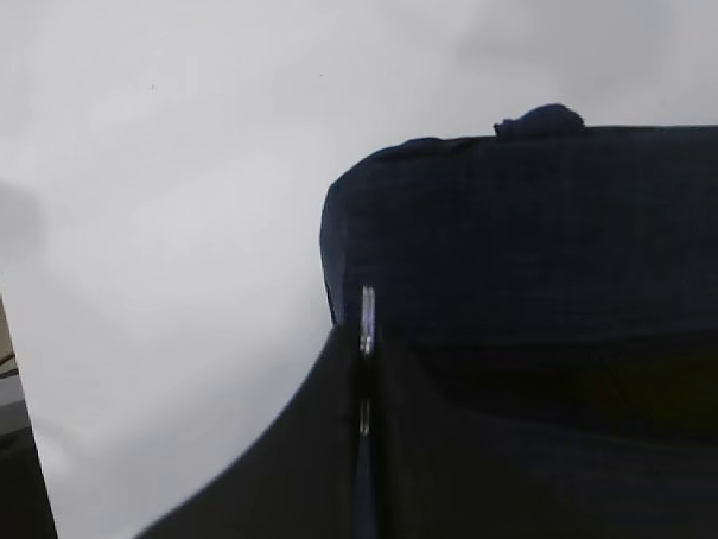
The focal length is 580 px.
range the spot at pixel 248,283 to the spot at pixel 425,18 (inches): 8.1
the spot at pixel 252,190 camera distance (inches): 14.3
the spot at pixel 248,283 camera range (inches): 13.8
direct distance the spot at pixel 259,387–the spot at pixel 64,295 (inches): 5.4
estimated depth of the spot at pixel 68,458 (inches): 13.5
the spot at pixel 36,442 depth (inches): 13.7
